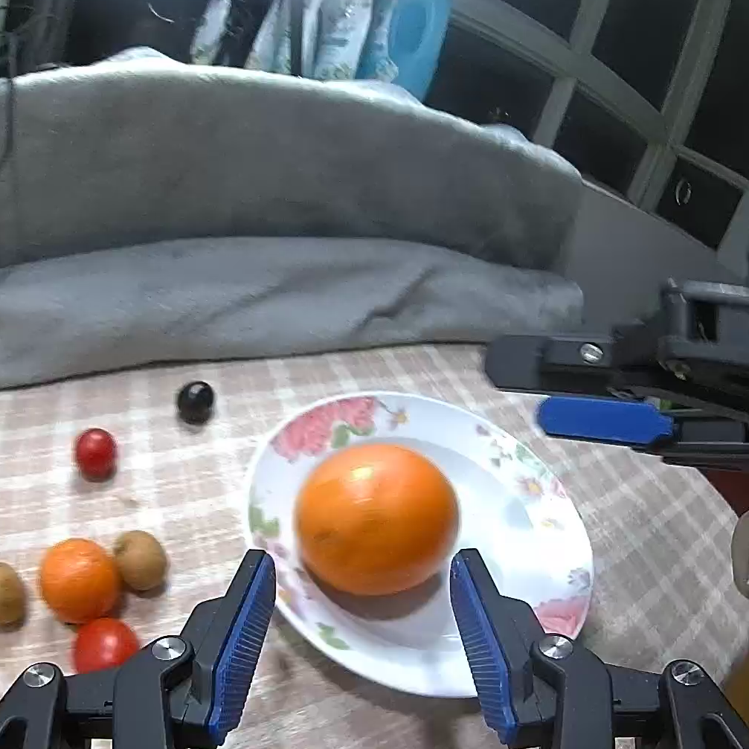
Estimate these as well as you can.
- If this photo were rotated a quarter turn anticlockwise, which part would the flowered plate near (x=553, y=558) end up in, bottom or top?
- top
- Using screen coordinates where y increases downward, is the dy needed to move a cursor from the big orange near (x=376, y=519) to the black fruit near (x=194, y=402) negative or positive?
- negative
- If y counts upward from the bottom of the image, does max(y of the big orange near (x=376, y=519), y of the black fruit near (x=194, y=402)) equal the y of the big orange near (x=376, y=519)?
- no
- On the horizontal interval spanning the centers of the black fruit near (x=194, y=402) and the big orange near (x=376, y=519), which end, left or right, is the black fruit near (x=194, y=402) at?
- left
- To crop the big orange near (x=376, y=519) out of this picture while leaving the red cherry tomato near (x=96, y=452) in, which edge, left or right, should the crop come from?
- right
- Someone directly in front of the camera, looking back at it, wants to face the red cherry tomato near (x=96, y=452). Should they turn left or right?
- right
